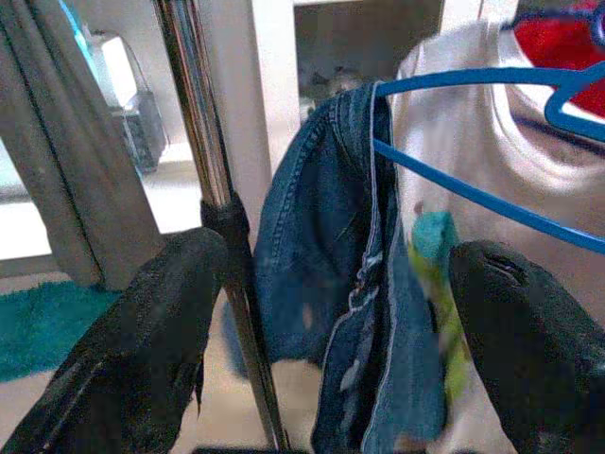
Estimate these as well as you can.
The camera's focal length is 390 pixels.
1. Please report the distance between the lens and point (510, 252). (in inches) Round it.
3 in.
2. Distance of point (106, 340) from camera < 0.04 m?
No.
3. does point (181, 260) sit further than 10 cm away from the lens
No.
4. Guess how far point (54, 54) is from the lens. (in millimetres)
774 mm.
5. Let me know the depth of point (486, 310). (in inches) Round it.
3 in.
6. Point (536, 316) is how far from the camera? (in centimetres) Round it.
7 cm.
